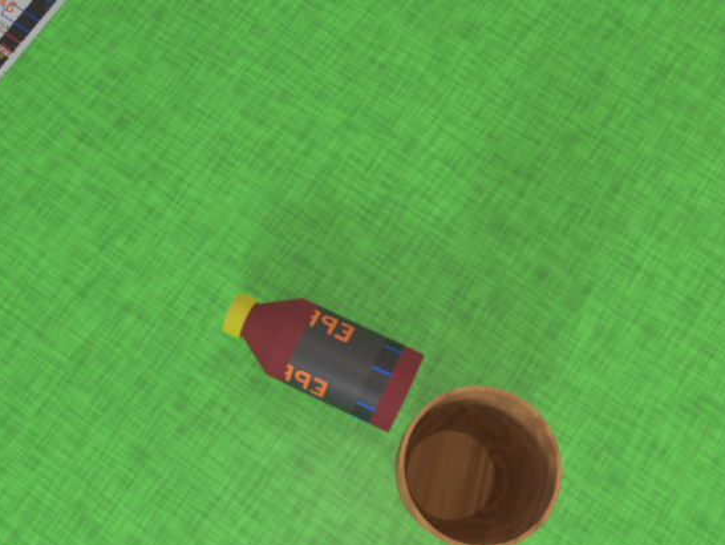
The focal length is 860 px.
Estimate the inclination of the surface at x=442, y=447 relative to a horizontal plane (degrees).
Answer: 0
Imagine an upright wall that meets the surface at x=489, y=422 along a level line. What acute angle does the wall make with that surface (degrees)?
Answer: 8
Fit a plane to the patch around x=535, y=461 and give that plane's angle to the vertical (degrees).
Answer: 3
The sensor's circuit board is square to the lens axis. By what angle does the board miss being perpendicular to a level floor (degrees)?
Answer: 74
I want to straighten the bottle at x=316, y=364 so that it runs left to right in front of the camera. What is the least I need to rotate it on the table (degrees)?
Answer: 25
